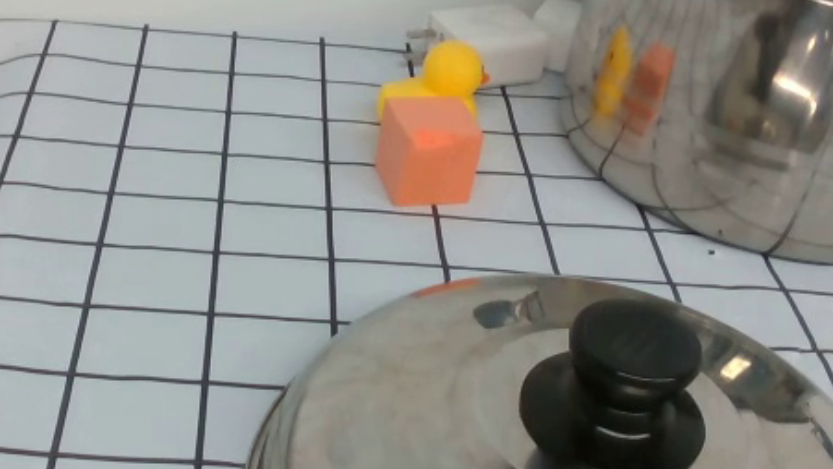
**Question:** will need to grip the orange block seen at (x=429, y=144), how wide is it
[mm]
**Answer:** approximately 47 millimetres

**Question:** Depth to the orange block seen at (x=429, y=144), please. [mm]
**Answer:** approximately 481 millimetres

